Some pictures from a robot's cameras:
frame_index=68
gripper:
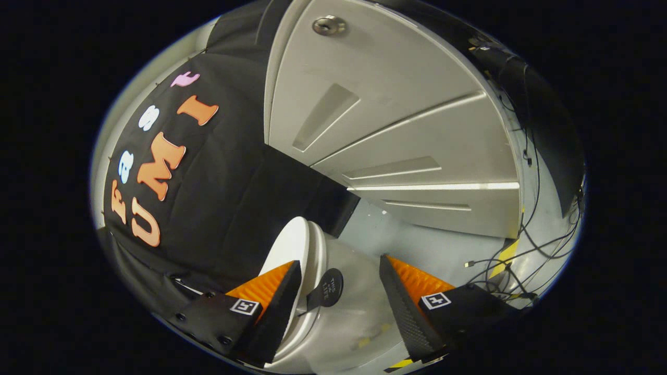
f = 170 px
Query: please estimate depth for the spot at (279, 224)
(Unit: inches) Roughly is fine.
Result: Maybe 40in.
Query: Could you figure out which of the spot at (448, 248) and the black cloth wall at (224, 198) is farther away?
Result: That would be the black cloth wall at (224, 198).
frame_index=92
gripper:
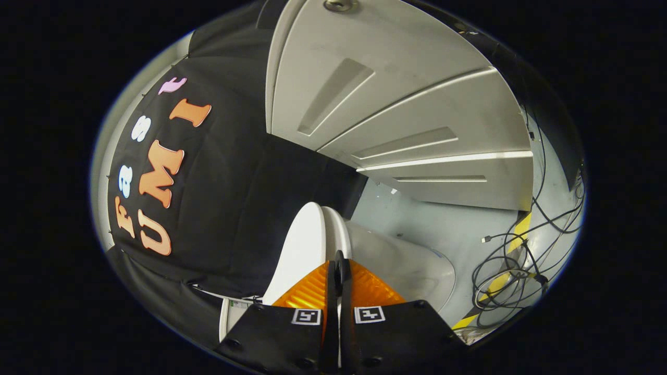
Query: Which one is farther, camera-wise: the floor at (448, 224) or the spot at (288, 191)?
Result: The spot at (288, 191) lies farther out.
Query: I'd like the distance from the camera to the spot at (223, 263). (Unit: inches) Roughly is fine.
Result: About 36in.
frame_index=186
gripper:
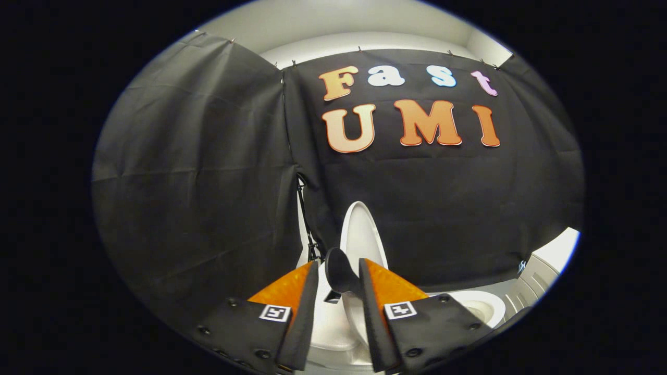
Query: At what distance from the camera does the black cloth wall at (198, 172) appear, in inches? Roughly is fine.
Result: Around 20in.
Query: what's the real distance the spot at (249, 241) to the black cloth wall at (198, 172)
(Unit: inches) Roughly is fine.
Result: I'd say 17in.
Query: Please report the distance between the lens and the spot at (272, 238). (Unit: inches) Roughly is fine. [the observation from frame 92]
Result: Around 40in.
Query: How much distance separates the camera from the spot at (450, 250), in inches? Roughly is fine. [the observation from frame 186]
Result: The camera is 35in from the spot at (450, 250).
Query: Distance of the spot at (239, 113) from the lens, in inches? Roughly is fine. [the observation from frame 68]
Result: About 30in from the camera.
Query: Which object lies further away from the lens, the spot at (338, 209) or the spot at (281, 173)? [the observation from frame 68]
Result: Looks like the spot at (338, 209).
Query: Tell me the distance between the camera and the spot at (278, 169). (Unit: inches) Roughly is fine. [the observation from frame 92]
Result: Somewhere near 37in.
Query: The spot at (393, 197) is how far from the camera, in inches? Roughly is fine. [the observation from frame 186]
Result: Around 38in.
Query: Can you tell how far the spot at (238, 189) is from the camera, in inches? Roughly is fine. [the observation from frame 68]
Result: The camera is 34in from the spot at (238, 189).
